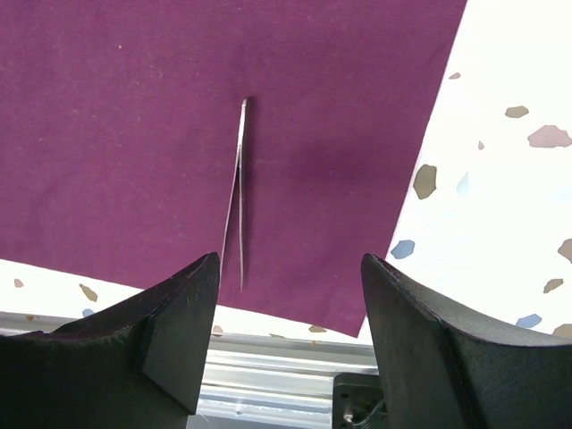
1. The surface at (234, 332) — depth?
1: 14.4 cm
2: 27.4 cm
2
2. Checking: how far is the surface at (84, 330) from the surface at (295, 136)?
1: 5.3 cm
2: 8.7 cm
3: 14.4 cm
3
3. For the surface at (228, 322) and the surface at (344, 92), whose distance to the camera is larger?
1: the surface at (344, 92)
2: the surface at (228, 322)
2
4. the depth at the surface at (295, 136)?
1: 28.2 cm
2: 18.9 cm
2
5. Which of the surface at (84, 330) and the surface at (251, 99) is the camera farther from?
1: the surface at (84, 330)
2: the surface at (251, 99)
2
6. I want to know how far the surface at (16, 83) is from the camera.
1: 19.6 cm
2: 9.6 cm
1
